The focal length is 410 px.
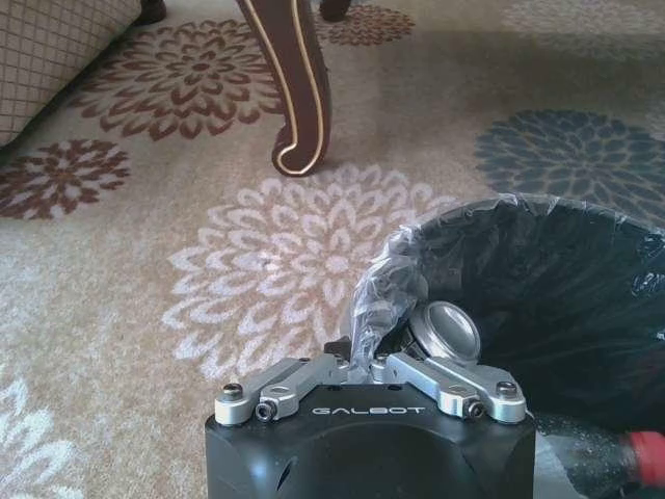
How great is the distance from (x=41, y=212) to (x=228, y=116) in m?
0.370

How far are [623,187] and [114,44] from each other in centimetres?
117.8

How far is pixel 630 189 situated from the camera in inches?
25.83

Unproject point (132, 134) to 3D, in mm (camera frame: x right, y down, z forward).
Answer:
(-384, -229, 775)

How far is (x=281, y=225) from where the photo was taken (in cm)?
61.2

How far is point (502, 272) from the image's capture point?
0.245 m

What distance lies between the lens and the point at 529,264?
0.240m

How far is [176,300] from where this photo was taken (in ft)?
1.717

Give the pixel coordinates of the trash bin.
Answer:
[540, 281]

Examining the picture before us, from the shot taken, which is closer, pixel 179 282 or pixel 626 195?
pixel 179 282

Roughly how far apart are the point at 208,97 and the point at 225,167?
0.256 meters

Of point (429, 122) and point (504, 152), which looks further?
point (429, 122)

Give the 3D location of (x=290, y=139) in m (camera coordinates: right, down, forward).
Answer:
(-0.069, -0.180, 0.640)

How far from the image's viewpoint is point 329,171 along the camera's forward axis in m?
0.696

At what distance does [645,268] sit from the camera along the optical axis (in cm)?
22.9

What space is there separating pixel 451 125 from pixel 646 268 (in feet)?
2.021

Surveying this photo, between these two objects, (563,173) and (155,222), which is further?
(563,173)

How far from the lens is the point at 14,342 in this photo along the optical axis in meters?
0.485
